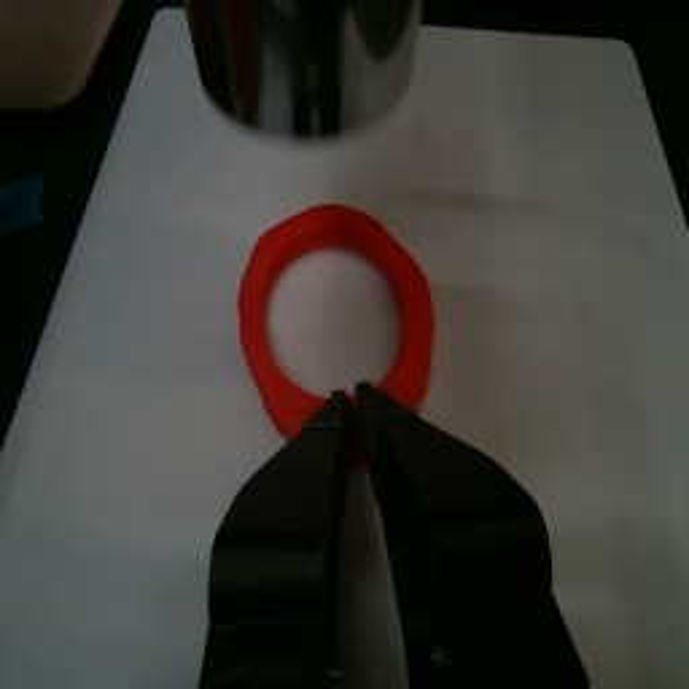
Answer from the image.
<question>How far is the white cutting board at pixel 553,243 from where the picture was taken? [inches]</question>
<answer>The estimated depth of the white cutting board at pixel 553,243 from the camera is 6.9 in.</answer>
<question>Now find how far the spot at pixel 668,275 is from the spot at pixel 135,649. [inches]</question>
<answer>The Euclidean distance from the spot at pixel 135,649 to the spot at pixel 668,275 measures 8.7 in.</answer>
